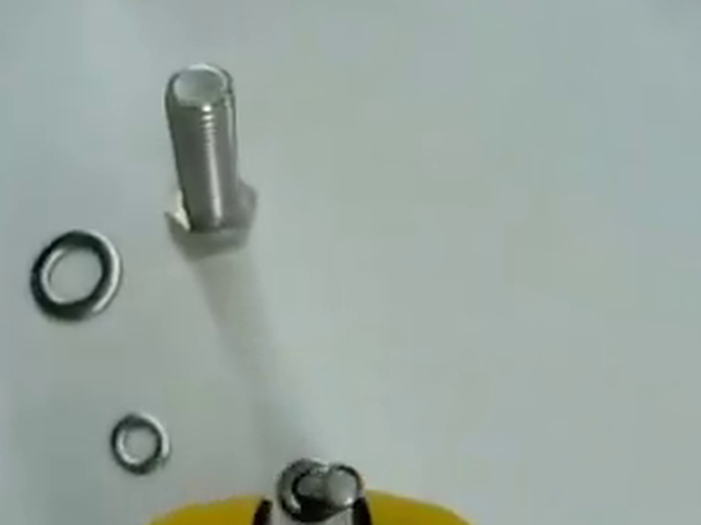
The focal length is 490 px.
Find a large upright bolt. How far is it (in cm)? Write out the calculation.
Position in the image: (207, 158)
Edge pixels: (171, 149), (236, 146)
Size in the image = sqrt((236 - 171)^2 + (149 - 146)^2) = 65 px
Physical size: about 1.9 cm
Distance from the camera = focal length * physical size / size in the image = 490 * 1.9 / 65 = 14.3 cm
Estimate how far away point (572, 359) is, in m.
0.164
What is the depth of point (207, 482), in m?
0.140
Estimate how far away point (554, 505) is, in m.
0.140
